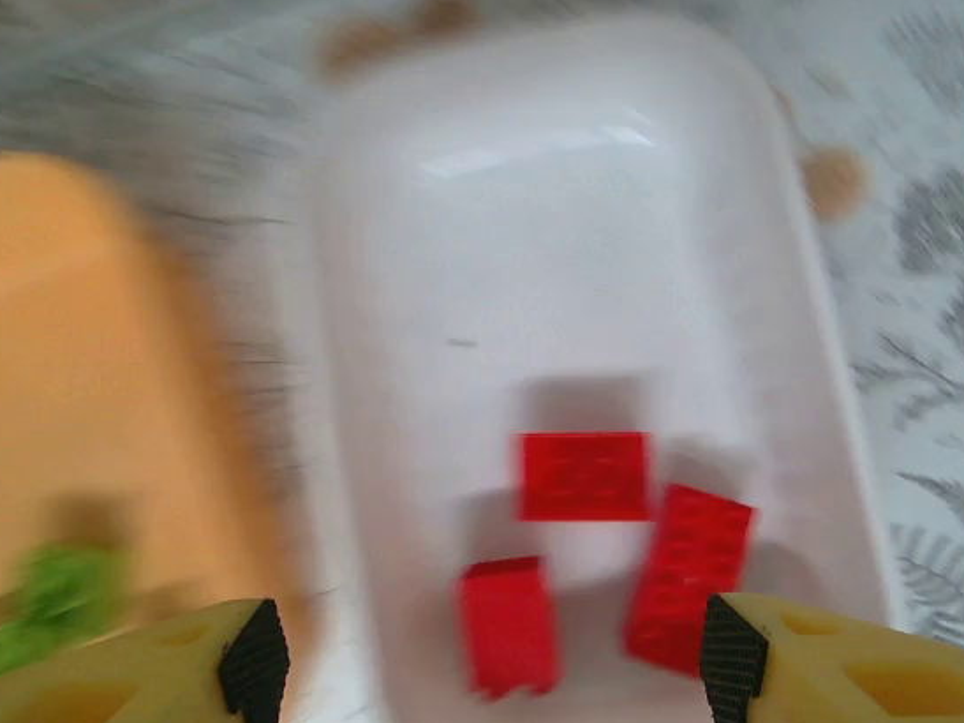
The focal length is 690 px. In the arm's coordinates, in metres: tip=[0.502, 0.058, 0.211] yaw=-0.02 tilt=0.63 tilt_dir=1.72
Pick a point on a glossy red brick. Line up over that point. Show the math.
Glossy red brick: pixel (584, 477)
Spot straight below the gripper: (545, 539)
Gap right in the picture ~ 0.016 m
Gap up in the picture ~ 0.023 m
Picture right, in the arm's axes = (cos(yaw), sin(yaw)) = (cos(-0.02), sin(-0.02)) = (1.000, -0.020)
Picture up, in the arm's axes = (-sin(yaw), cos(yaw)) = (0.020, 1.000)
Move = gap right * picture right + gap up * picture up = 0.016 * (1.000, -0.020) + 0.023 * (0.020, 1.000) = (0.016, 0.023) m
New position = tip + move = (0.502, 0.058) + (0.016, 0.023) = (0.518, 0.081) m
Distance to move = sqrt(0.016**2 + 0.023**2) = 0.028 m
Already lined up (within 0.02 m)? 0.028 >= 0.02, so no
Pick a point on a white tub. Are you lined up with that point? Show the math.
White tub: pixel (564, 235)
Spot straight below the gripper: (545, 539)
Gap right in the picture ~ 0.013 m
Gap up in the picture ~ 0.122 m
Picture right, in the arm's axes = (cos(yaw), sin(yaw)) = (cos(-0.02), sin(-0.02)) = (1.000, -0.020)
Picture up, in the arm's axes = (-sin(yaw), cos(yaw)) = (0.020, 1.000)
Move = gap right * picture right + gap up * picture up = 0.013 * (1.000, -0.020) + 0.122 * (0.020, 1.000) = (0.015, 0.122) m
New position = tip + move = (0.502, 0.058) + (0.015, 0.122) = (0.517, 0.180) m
Distance to move = sqrt(0.015**2 + 0.122**2) = 0.123 m
Lined up (within 0.02 m)? 0.123 >= 0.02, so no
